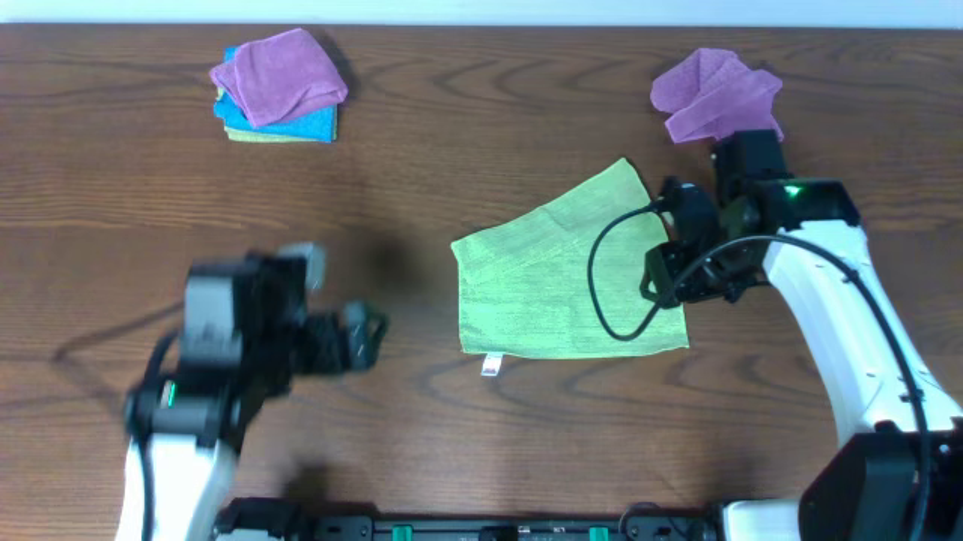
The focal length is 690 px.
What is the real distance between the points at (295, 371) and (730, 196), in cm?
43.5
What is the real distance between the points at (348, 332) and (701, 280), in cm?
35.8
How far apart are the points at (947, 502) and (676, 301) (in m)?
0.301
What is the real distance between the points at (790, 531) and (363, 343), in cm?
40.0
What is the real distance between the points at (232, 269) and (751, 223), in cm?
42.5
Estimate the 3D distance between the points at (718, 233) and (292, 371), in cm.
42.3
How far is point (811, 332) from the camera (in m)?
0.506
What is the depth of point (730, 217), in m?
0.589
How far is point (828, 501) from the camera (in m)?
0.450
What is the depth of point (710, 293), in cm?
71.2
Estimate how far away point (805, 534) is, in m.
0.483
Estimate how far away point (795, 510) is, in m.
0.533
